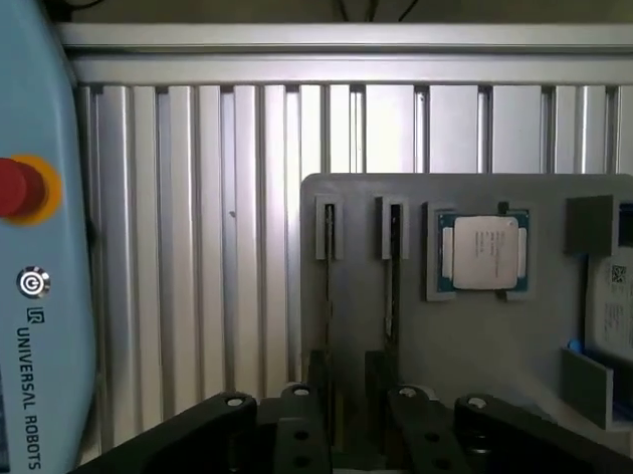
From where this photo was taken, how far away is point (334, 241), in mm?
around 218 millimeters
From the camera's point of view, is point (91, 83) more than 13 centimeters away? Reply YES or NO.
YES
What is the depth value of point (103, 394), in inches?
around 9.8 inches
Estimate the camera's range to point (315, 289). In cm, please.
around 24.0 centimeters
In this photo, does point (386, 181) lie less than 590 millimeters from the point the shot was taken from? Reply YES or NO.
YES
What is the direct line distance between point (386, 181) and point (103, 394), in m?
around 0.223 meters
